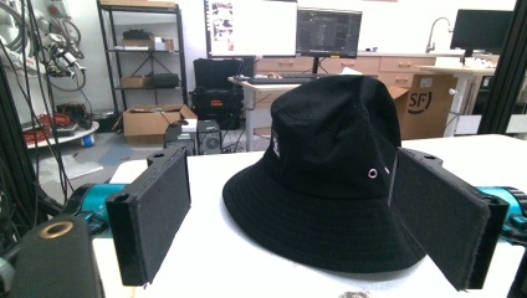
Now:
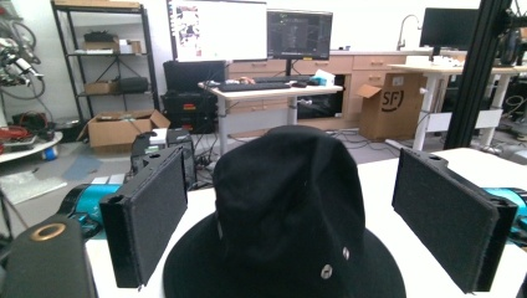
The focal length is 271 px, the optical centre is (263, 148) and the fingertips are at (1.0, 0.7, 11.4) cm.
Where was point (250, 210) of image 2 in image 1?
[307, 125]
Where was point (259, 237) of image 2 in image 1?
[315, 146]
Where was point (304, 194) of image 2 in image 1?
[354, 112]
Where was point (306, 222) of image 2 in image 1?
[357, 132]
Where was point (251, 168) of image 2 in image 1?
[306, 100]
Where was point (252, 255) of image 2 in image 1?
[310, 159]
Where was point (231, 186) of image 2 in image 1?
[289, 113]
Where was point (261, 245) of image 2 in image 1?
[317, 151]
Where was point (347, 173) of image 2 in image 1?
[387, 110]
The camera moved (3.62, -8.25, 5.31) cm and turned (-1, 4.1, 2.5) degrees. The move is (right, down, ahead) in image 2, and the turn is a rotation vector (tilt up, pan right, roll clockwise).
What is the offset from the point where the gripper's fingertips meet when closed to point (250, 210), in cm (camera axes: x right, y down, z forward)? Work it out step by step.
Same point in image 1: (307, 125)
Lens distortion: small
Corrected for the turn = (307, 125) rotated by (1, -4.1, -2.5) degrees = (286, 119)
Disparity in y = 119 - 210 = -91 px
Pixels from centre = 119 - 148 = -29 px
Depth = (focal length * move down - pixels from centre * move ahead) / disparity = (271 * (-8.25) - (-29) * 5.31) / (-91) = (-2235.75 - (-153.99)) / (-91) = -2081.76 / (-91) = 22.9 cm
Right of the camera = (x - centre x) * depth / focal length = (250 - 263) * 22.9 / 271 = -1.1 cm
Down from the camera = (y - centre y) * depth / focal length = (210 - 148) * 22.9 / 271 = 5.2 cm
From the fingertips = (right, down, depth) - fingertips = (-1.1, 5.2, 22.9) - (1.0, 0.7, 11.4) = (-2.1, 4.5, 11.5) cm
Is that point where the fingertips would close? no
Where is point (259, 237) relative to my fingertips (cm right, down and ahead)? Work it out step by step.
Same point in image 1: (315, 146)
Lens distortion: small
Corrected for the turn = (315, 146) rotated by (1, -4.1, -2.5) degrees = (295, 139)
Disparity in y = 139 - 237 = -98 px
Pixels from centre = 139 - 148 = -9 px
Depth = (focal length * move down - pixels from centre * move ahead) / disparity = (271 * (-8.25) - (-9) * 5.31) / (-98) = (-2235.75 - (-47.79)) / (-98) = -2187.96 / (-98) = 22.3 cm
Right of the camera = (x - centre x) * depth / focal length = (259 - 263) * 22.3 / 271 = -0.3 cm
Down from the camera = (y - centre y) * depth / focal length = (237 - 148) * 22.3 / 271 = 7.3 cm
From the fingertips = (right, down, depth) - fingertips = (-0.3, 7.3, 22.3) - (1.0, 0.7, 11.4) = (-1.3, 6.6, 10.9) cm
Is that point where the fingertips would close? no
